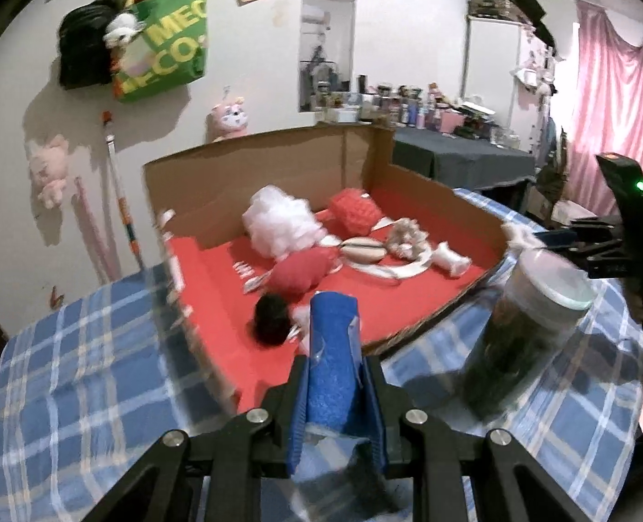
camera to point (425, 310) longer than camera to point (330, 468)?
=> Yep.
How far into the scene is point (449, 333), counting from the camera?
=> 23.3cm.
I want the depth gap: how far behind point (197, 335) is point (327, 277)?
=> 13.8cm.
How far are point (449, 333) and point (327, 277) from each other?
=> 14.1cm.
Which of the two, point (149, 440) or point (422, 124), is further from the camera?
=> Point (422, 124).
